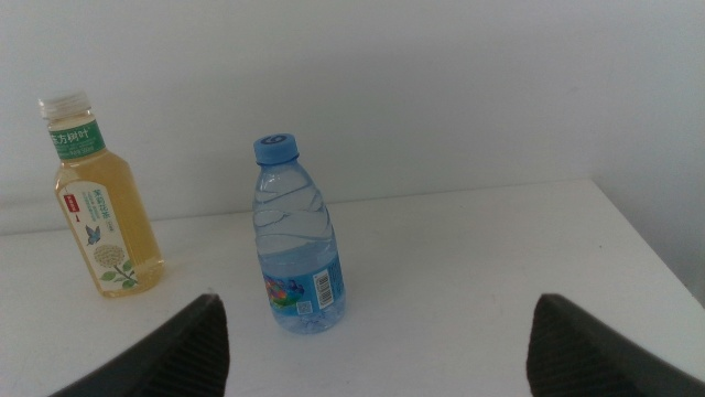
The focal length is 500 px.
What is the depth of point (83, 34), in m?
0.597
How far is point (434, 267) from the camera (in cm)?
48.4
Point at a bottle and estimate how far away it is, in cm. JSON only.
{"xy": [297, 247], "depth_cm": 38.3}
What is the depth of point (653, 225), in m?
0.638
